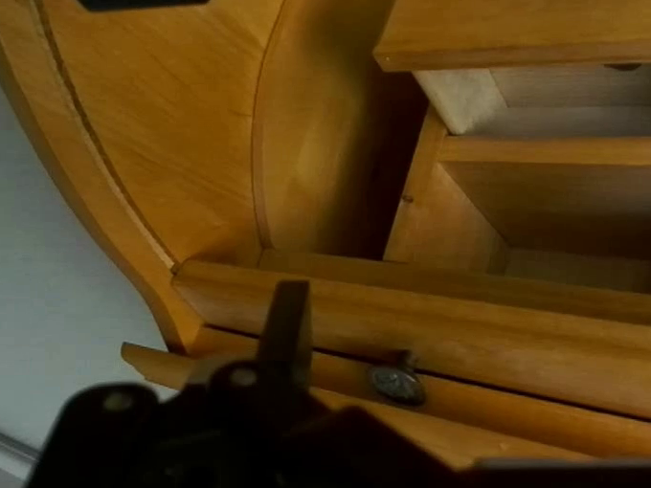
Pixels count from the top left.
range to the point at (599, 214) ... 43 cm.
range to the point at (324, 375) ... 38 cm.
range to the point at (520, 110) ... 47 cm.
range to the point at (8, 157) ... 96 cm.
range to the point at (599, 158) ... 38 cm.
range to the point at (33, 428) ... 83 cm.
